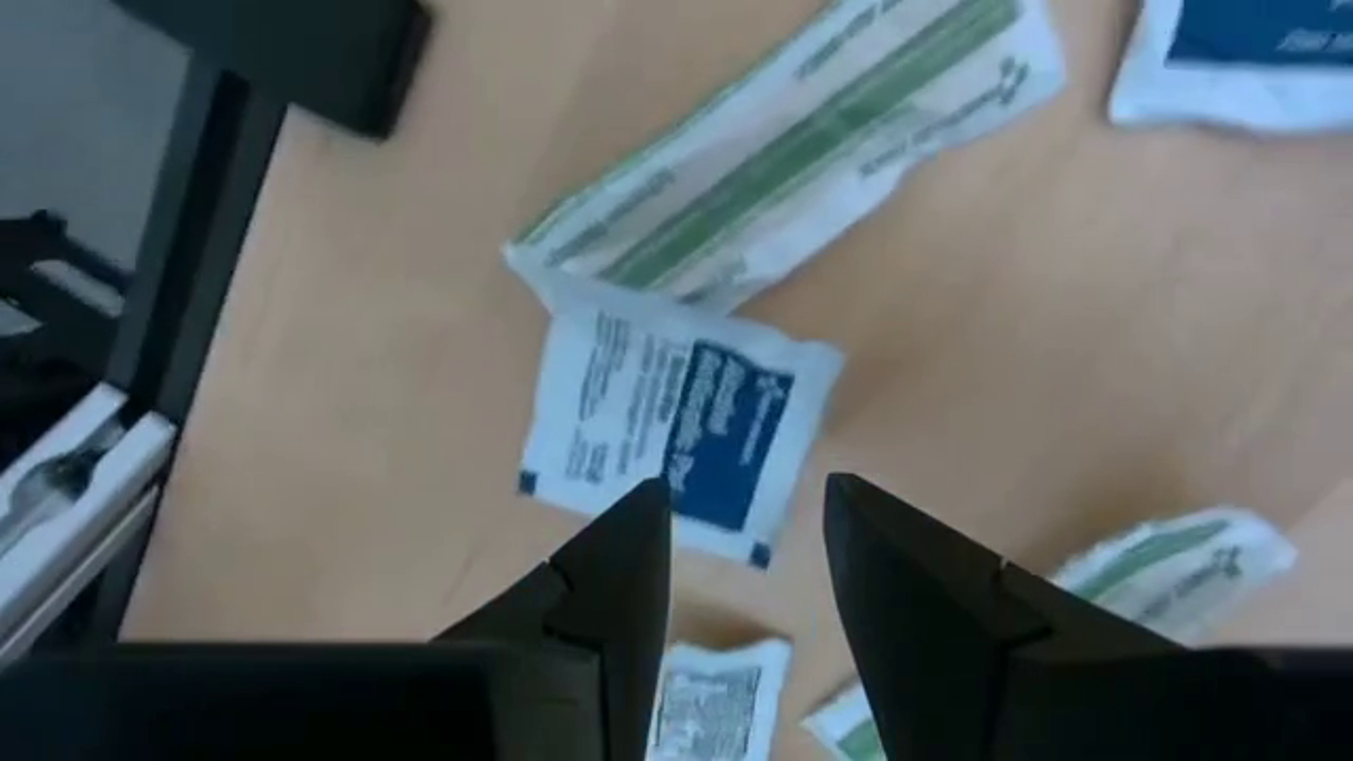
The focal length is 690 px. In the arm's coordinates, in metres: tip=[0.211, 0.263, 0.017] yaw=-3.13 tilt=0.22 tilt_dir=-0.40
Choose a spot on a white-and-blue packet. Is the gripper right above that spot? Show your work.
White-and-blue packet: pixel (677, 413)
Spot straight below the gripper: (756, 461)
Gap right in the picture ~ -0.015 m
Gap up in the picture ~ 0.009 m
Picture right, in the arm's axes = (cos(yaw), sin(yaw)) = (cos(-3.13), sin(-3.13)) = (-1.000, -0.012)
Picture up, in the arm's axes = (-sin(yaw), cos(yaw)) = (0.012, -1.000)
Move = gap right * picture right + gap up * picture up = -0.015 * (-1.000, -0.012) + 0.009 * (0.012, -1.000) = (0.015, -0.009) m
Target = tip + move = (0.211, 0.263) + (0.015, -0.009) = (0.226, 0.254) m
Length of the move = sqrt(0.015**2 + (-0.009)**2) = 0.017 m
Lined up (within 0.02 m)? 0.017 < 0.02, so yes
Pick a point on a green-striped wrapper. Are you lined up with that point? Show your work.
Green-striped wrapper: pixel (793, 136)
Spot straight below the gripper: (756, 461)
Gap right in the picture ~ 0.004 m
Gap up in the picture ~ 0.057 m
Picture right, in the arm's axes = (cos(yaw), sin(yaw)) = (cos(-3.13), sin(-3.13)) = (-1.000, -0.012)
Picture up, in the arm's axes = (-sin(yaw), cos(yaw)) = (0.012, -1.000)
Move = gap right * picture right + gap up * picture up = 0.004 * (-1.000, -0.012) + 0.057 * (0.012, -1.000) = (-0.003, -0.057) m
Target = tip + move = (0.211, 0.263) + (-0.003, -0.057) = (0.208, 0.206) m
Length of the move = sqrt((-0.003)**2 + (-0.057)**2) = 0.057 m
Lined up (within 0.02 m)? 0.057 >= 0.02, so no
